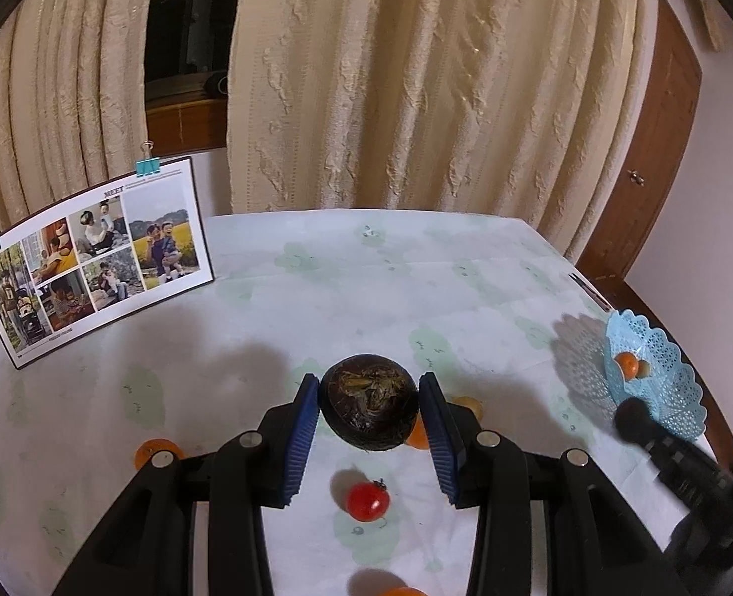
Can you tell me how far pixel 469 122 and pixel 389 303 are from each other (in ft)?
1.600

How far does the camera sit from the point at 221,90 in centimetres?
45.9

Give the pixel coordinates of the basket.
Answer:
(672, 373)

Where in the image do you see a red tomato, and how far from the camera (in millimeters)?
(368, 501), 160 millimeters

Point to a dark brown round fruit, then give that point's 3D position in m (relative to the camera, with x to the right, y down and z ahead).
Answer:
[369, 415], at (0.001, 0.042, 0.104)

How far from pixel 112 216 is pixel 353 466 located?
0.316 metres

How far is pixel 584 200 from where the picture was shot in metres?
0.810

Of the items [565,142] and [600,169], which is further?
[600,169]

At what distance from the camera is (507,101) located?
0.627m

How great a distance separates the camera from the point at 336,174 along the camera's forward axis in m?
0.550

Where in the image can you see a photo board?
[98,258]

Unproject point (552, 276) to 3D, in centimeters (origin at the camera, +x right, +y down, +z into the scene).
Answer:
(30.9, -3.8, 44.4)

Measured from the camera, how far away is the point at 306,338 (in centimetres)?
28.2

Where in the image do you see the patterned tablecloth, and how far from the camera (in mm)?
(373, 283), 356 mm

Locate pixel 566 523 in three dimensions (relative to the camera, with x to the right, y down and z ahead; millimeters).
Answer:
(43, 48, 41)

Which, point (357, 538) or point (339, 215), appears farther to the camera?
point (339, 215)

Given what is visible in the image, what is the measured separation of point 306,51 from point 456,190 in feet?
1.485

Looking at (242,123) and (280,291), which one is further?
(242,123)

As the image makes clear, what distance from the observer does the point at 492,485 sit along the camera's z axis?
0.054m

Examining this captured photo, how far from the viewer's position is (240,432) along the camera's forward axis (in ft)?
0.664

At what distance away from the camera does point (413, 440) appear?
0.203 metres

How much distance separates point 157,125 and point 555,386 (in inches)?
31.42
